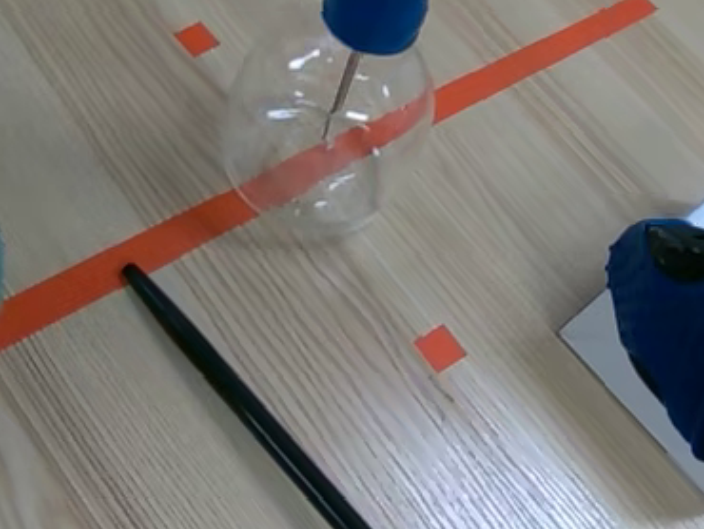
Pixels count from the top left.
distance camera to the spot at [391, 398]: 0.35 metres
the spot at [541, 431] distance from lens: 0.36 metres
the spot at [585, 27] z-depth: 0.50 metres
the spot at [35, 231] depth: 0.34 metres
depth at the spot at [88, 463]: 0.30 metres
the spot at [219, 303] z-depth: 0.35 metres
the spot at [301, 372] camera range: 0.34 metres
